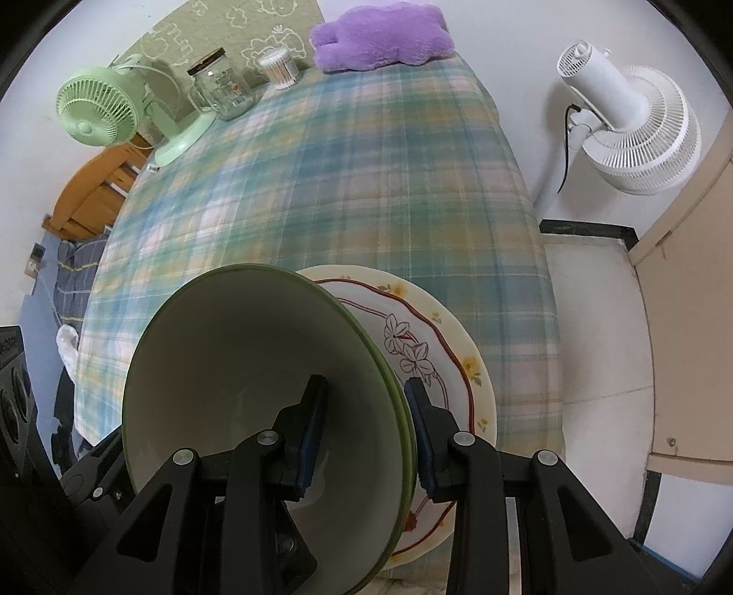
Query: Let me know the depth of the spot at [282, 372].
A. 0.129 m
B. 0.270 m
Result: A. 0.129 m
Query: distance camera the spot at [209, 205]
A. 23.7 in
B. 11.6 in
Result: B. 11.6 in
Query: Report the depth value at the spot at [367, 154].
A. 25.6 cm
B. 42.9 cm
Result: A. 25.6 cm
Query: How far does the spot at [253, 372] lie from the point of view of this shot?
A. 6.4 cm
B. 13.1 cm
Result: B. 13.1 cm
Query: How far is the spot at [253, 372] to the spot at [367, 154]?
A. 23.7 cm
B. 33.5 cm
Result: A. 23.7 cm
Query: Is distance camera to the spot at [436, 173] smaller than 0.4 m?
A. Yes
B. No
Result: A. Yes
